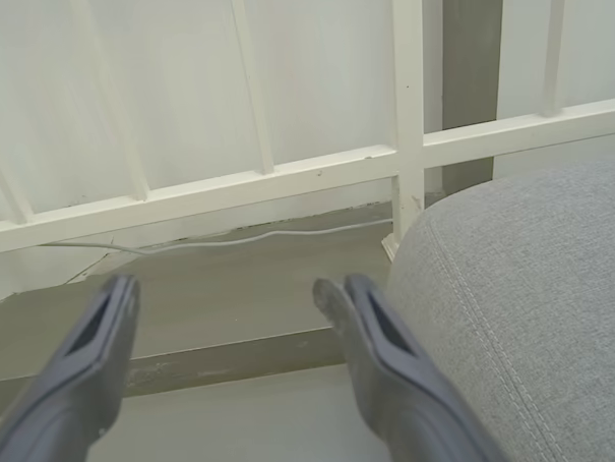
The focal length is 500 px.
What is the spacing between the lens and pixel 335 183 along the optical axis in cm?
74.9

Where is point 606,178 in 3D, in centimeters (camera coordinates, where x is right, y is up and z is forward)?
(22.5, 3.9, 41.5)

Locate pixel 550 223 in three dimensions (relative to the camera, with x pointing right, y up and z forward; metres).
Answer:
(0.169, 0.005, 0.380)

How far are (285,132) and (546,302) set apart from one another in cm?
71.9

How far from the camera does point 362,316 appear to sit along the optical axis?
9.3 cm

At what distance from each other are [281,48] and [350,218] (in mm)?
333

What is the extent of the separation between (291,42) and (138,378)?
0.632 metres

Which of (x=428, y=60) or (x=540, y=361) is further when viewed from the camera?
(x=428, y=60)

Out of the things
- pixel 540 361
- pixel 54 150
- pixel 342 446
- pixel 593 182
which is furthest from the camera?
pixel 54 150

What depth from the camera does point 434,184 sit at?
0.900m

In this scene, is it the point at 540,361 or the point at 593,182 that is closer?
the point at 540,361

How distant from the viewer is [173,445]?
633mm

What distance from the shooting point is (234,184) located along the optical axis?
72.1cm

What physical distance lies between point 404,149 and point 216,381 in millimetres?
435

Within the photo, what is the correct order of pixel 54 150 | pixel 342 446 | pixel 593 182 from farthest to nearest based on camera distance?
1. pixel 54 150
2. pixel 342 446
3. pixel 593 182

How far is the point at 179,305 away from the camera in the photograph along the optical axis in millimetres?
785

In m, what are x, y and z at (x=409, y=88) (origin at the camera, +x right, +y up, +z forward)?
(0.134, 0.192, 0.702)

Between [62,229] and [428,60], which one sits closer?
[62,229]

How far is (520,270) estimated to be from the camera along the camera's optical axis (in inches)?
13.92

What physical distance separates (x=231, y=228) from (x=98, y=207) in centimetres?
32.6

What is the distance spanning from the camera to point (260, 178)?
2.381 feet

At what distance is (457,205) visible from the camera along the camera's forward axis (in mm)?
451

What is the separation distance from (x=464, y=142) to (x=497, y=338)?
0.479 metres
